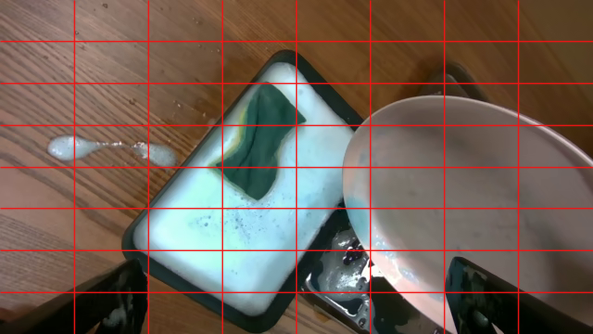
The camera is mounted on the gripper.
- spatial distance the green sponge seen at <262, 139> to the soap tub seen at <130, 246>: 0.18 m
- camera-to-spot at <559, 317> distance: 0.06 m
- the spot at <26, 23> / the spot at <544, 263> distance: 0.44 m
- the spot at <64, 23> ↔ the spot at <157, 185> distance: 0.17 m
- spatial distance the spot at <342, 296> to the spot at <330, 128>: 0.22 m
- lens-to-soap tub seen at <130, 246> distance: 0.30 m
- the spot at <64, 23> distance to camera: 0.28 m
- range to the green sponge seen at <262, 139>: 0.34 m
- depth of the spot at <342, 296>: 0.40 m
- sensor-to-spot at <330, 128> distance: 0.38 m
